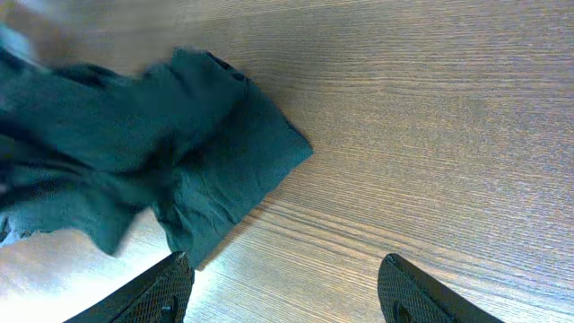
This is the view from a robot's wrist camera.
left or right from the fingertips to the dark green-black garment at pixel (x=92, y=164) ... Left
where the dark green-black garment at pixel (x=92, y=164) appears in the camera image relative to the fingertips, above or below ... Above
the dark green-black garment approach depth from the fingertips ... 14.3 cm
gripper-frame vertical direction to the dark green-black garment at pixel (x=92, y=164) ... Down
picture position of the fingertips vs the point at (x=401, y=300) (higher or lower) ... Higher
